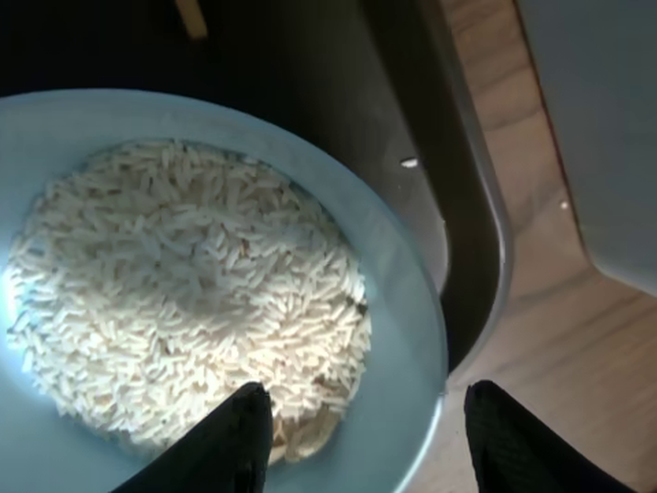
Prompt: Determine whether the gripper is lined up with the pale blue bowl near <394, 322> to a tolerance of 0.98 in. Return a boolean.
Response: true

